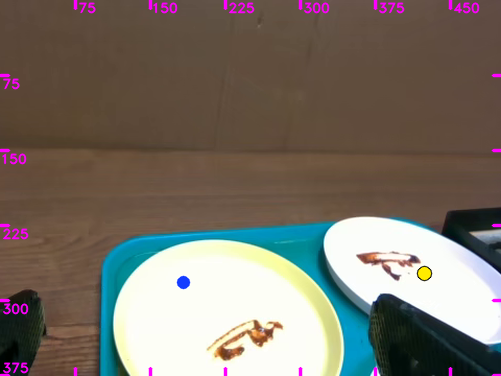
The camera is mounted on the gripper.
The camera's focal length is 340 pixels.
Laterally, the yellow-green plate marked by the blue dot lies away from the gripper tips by 22 mm to the left.
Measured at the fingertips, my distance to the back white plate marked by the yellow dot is 373 mm.
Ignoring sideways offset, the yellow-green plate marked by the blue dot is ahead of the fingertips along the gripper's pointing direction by 180 mm.
